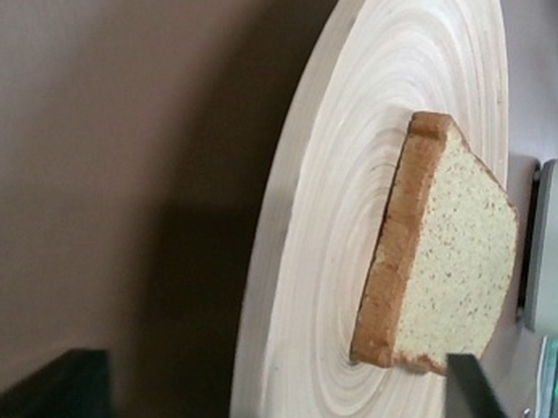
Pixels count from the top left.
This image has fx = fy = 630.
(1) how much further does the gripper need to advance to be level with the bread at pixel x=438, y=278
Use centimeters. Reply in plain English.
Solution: Ignoring sideways offset, the bread at pixel x=438, y=278 is ahead of the fingertips along the gripper's axis by 12.2 cm.
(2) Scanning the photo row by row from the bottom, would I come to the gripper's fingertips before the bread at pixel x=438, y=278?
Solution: Yes.
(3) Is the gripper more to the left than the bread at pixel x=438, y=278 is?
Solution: yes
